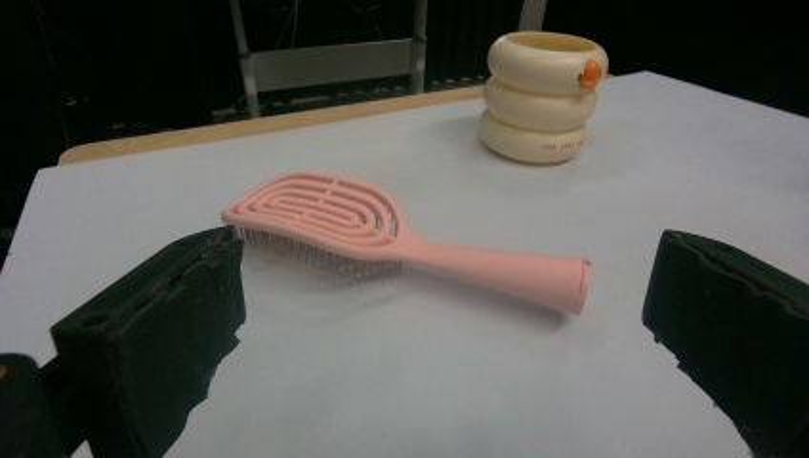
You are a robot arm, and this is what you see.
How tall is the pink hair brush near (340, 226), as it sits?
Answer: approx. 3.6 centimetres
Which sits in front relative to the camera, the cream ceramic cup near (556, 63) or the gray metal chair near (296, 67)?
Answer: the cream ceramic cup
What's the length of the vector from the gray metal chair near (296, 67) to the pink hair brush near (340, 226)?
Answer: approx. 167.0 centimetres
